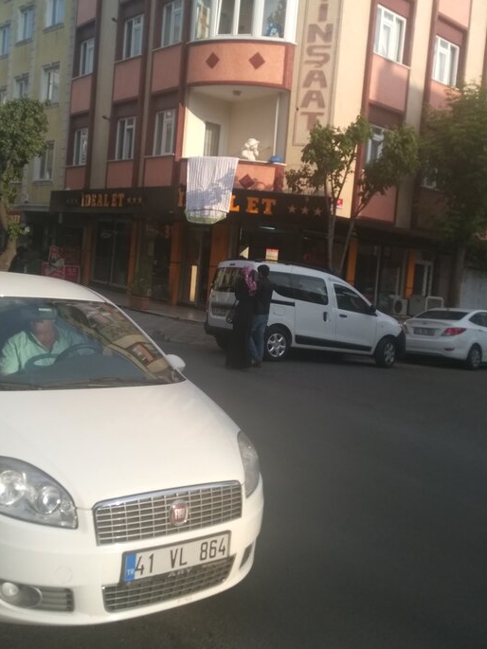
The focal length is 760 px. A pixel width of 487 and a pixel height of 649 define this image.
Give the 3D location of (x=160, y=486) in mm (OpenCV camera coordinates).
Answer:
(-356, 694, 3314)

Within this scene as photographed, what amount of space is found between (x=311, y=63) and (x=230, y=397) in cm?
1339

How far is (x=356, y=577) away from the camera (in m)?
4.42

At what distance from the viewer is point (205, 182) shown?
66.1 feet

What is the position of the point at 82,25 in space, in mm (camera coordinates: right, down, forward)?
(-5923, -11040, 27701)

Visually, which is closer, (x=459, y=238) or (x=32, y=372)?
(x=32, y=372)

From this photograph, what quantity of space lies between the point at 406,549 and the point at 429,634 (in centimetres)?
116

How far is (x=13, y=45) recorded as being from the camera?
33360 millimetres

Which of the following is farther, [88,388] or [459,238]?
[459,238]

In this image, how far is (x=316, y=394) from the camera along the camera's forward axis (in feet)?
34.8

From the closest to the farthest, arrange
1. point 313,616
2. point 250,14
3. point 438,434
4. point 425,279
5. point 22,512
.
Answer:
point 22,512
point 313,616
point 438,434
point 250,14
point 425,279

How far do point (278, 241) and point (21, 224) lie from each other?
13571mm

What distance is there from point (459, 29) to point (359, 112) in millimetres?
5949

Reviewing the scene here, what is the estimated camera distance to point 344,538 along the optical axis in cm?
504

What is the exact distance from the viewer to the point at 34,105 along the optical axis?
2433 cm

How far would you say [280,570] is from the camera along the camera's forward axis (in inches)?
175

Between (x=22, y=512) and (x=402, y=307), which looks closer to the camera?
(x=22, y=512)

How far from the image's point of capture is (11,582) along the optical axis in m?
3.11

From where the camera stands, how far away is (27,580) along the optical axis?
10.1 feet

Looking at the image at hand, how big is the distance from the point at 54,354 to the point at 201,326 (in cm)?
1477

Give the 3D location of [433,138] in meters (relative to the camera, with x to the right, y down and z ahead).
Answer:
(5.32, -5.20, 21.20)

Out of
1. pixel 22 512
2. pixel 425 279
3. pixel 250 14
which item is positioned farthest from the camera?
pixel 425 279

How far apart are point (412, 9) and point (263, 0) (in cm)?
492
